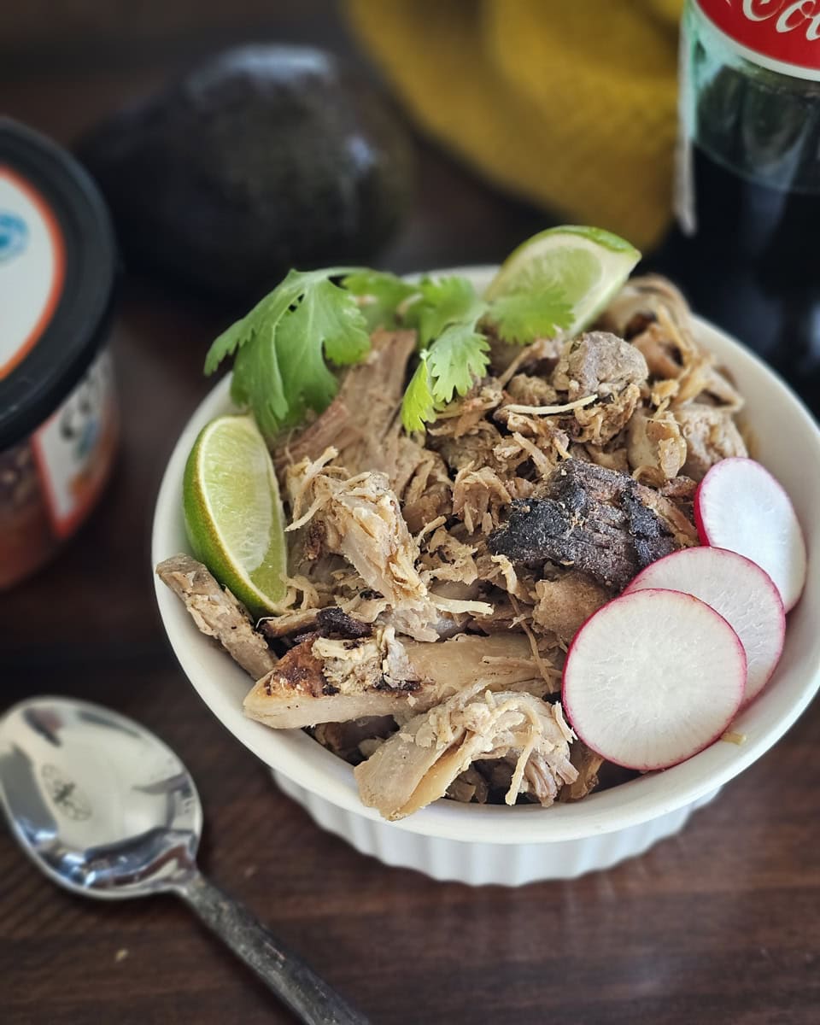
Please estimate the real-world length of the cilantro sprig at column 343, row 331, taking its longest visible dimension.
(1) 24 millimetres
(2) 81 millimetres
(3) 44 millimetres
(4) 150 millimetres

2

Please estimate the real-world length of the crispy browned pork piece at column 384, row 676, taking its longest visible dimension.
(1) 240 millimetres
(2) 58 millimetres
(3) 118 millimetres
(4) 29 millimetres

2

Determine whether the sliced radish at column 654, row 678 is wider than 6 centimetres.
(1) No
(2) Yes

1

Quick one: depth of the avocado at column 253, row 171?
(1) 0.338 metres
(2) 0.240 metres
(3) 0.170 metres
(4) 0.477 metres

4

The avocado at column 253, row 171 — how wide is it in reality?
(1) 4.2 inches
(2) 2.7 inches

2

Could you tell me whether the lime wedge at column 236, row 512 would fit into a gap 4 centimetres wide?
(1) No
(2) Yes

2

